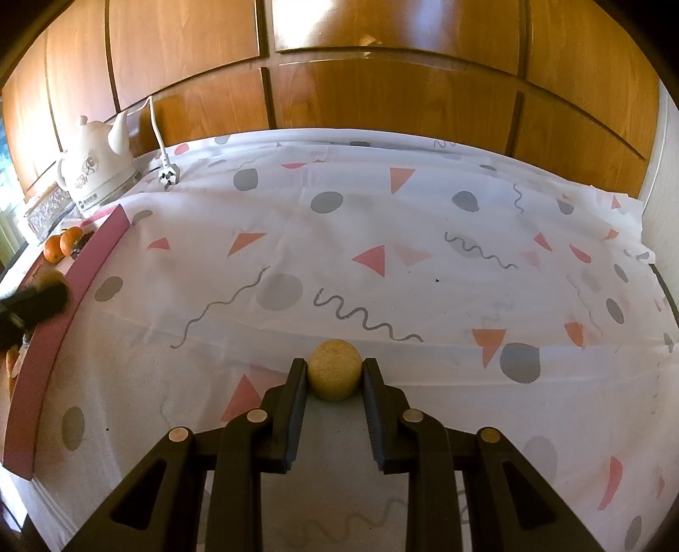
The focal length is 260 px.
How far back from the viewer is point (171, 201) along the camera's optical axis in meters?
0.243

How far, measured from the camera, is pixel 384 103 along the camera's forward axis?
299 mm

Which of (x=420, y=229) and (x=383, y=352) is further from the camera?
(x=420, y=229)

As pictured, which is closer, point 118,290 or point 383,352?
point 383,352

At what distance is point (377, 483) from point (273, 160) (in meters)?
0.349

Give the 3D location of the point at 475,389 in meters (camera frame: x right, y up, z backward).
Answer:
(0.073, -0.048, -0.114)

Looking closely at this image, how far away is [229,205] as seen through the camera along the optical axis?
0.235m

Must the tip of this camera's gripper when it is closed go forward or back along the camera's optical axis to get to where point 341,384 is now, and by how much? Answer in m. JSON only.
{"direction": "back", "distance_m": 0.021}

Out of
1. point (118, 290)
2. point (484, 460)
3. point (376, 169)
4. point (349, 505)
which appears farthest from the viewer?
point (376, 169)

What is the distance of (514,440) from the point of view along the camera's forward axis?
0.300ft

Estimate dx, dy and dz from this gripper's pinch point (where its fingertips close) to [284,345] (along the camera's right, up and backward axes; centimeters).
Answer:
(-2.8, 1.0, -0.8)

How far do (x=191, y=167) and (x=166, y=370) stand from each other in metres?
0.360

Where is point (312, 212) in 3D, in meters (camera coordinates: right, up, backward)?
(-0.019, 0.074, -0.223)

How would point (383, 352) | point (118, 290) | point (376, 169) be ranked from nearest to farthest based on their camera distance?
point (383, 352)
point (118, 290)
point (376, 169)

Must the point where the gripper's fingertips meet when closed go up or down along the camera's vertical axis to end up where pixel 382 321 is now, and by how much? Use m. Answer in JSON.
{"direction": "up", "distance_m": 0.022}

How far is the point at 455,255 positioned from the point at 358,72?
0.305 m

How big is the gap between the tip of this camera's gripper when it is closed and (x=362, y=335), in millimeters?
23

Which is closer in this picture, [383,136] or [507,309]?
[507,309]

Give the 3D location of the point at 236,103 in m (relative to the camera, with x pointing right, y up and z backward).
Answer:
(-0.160, 0.316, -0.324)

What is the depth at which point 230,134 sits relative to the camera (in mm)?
339

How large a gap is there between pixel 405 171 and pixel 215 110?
1.156 feet

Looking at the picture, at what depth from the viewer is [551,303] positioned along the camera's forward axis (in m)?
0.147

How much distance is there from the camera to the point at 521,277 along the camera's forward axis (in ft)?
0.544

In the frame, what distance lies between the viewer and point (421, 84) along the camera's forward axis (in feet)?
0.868

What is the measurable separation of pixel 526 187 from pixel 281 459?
0.312 m

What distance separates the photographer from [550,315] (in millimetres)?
140

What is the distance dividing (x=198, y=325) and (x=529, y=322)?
21.3cm
